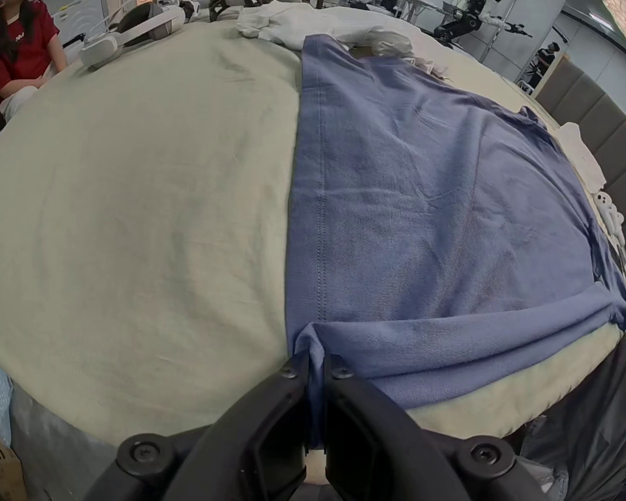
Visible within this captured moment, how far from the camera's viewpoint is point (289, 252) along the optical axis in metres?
0.13

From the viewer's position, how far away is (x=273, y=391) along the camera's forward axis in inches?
2.93

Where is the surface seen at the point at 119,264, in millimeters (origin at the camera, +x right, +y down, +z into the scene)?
(-112, 7, 108)

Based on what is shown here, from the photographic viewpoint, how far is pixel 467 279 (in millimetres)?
133

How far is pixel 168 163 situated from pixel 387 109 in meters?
0.21

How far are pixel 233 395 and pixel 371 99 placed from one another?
28.0cm

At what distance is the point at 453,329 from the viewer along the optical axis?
4.13 inches

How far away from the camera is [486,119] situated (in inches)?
10.97

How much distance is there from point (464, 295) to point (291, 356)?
11.0 centimetres

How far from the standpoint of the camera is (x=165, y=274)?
0.363ft

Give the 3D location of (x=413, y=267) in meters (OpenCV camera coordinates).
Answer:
(0.060, 0.010, 0.132)

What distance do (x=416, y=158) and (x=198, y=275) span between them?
18.6 cm

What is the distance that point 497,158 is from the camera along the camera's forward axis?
225 mm

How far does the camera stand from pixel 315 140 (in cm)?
16.7

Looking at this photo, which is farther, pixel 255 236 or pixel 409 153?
pixel 409 153

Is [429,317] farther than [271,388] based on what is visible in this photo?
Yes

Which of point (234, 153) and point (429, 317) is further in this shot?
point (234, 153)

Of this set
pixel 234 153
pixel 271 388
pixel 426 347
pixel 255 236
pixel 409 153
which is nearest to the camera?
pixel 271 388

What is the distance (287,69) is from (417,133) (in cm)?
16.8

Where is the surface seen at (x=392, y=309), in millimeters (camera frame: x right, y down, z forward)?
(43, 32, 120)

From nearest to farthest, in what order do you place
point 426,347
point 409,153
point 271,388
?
point 271,388 → point 426,347 → point 409,153

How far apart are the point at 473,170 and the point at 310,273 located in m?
0.20

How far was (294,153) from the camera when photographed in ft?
0.53
